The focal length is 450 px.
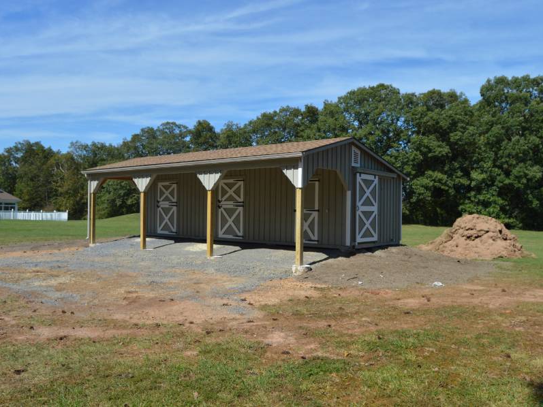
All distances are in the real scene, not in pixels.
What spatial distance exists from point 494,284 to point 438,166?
89.0 ft

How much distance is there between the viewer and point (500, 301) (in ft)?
23.7

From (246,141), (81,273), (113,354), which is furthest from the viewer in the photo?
(246,141)

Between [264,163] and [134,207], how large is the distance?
1771 inches

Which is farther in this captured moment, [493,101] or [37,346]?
[493,101]

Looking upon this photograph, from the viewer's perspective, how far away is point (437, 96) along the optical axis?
37048 mm

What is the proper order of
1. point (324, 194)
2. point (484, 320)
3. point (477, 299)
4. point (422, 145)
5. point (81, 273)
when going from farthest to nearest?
point (422, 145) > point (324, 194) > point (81, 273) > point (477, 299) > point (484, 320)

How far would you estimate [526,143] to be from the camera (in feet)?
99.9

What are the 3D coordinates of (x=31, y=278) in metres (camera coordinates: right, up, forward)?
(-4.86, -1.53, 9.24)

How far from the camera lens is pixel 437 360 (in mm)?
4403

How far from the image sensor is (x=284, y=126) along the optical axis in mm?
43950

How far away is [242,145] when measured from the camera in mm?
46378

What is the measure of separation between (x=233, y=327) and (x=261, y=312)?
91 centimetres

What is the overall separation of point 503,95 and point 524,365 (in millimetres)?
34775

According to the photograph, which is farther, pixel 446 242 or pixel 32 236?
pixel 32 236

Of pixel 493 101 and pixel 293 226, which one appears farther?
pixel 493 101

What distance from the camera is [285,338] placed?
16.9 feet

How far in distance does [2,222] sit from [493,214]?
1465 inches

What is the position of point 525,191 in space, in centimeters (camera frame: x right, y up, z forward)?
(1767, 83, 3076)

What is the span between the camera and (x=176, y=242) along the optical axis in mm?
15758

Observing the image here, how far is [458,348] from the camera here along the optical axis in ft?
15.7

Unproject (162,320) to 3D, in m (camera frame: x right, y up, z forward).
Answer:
(-1.44, -1.55, 5.98)

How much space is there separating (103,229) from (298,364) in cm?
2452
